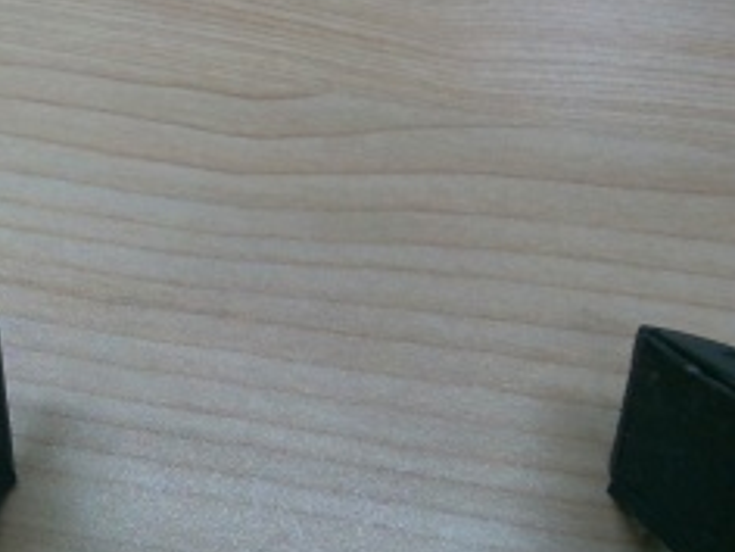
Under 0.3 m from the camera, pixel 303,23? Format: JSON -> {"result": true}
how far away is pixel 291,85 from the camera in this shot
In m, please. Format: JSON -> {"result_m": 0.133}
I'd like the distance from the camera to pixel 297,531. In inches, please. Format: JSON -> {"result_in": 3.6}
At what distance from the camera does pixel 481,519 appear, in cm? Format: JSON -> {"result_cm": 9.6}
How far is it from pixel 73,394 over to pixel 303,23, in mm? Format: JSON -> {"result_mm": 89}
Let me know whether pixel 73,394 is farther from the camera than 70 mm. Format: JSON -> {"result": true}
